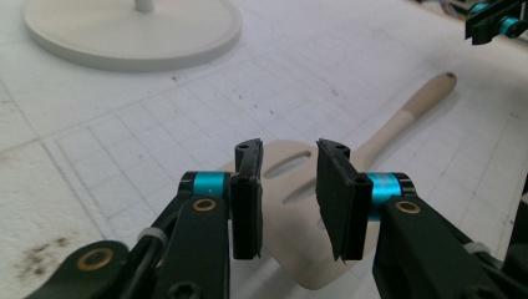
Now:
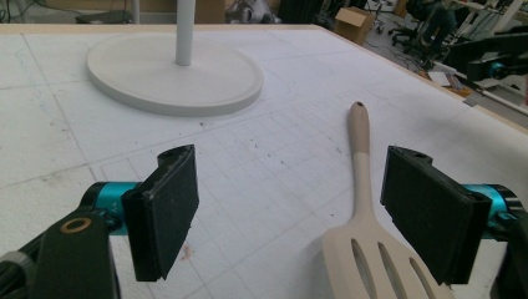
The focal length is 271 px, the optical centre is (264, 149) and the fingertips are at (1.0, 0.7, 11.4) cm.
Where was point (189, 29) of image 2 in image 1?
out of view
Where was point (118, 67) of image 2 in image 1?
[65, 21]
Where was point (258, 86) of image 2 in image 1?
[236, 29]
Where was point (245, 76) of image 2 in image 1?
[221, 19]
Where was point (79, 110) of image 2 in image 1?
[21, 76]
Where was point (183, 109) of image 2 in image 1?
[149, 62]
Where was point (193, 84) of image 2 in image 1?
[158, 32]
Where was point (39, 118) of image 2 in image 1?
out of view
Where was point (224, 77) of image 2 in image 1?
[195, 22]
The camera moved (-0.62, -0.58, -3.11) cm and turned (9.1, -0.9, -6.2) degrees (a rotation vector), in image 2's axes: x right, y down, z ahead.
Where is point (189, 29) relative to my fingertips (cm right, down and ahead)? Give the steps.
In image 1: out of view, so can't triangulate
Estimated depth ≈ 31.2 cm
Right of the camera = (x - centre x) × depth / focal length = (189 - 264) × 31.2 / 271 = -8.6 cm
Down from the camera = (y - centre y) × depth / focal length = (29 - 149) × 31.2 / 271 = -13.8 cm
From the fingertips = (right, down, depth) - fingertips = (-8.6, -13.8, 31.2) - (1.0, 0.7, 11.4) = (-9.6, -14.5, 19.8) cm
Between the fingers? no
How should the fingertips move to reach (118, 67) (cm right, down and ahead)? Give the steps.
In image 1: (65, 21)
Lens distortion: small
Corrected for the turn = (65, 21) rotated by (-9.1, 0.9, 6.2) degrees = (95, 53)
Parallax in x = 95 - 118 = -23 px
Pixels from centre = 95 - 264 = -169 px
Depth = (focal length × move right - pixels from centre × move ahead) / parallax = (271 × (-0.62) - (-169) × (-3.11)) / (-23) = (-168.02 - 525.59) / (-23) = -693.61 / (-23) = 30.2 cm
Right of the camera = (x - centre x) × depth / focal length = (118 - 264) × 30.2 / 271 = -16.3 cm
Down from the camera = (y - centre y) × depth / focal length = (67 - 149) × 30.2 / 271 = -9.1 cm
From the fingertips = (right, down, depth) - fingertips = (-16.3, -9.1, 30.2) - (1.0, 0.7, 11.4) = (-17.3, -9.8, 18.8) cm
Between the fingers? no
